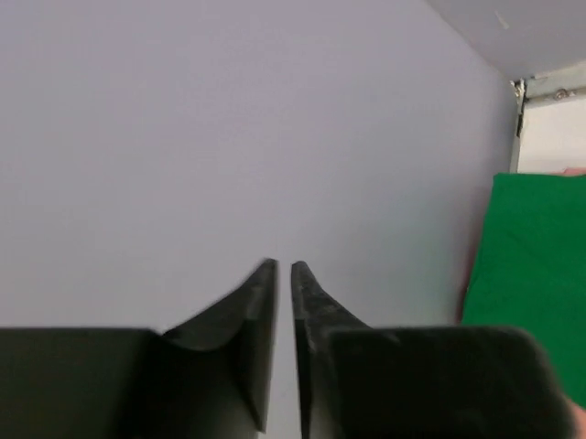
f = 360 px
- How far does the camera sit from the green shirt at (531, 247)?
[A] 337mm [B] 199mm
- A
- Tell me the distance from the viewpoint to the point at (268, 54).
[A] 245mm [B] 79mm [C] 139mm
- A
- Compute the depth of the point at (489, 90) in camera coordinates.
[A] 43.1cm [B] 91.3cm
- A
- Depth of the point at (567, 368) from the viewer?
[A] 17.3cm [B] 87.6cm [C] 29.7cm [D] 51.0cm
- C
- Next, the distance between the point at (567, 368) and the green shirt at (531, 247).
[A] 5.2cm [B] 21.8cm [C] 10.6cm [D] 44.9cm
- C
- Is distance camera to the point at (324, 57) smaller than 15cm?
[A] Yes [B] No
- B
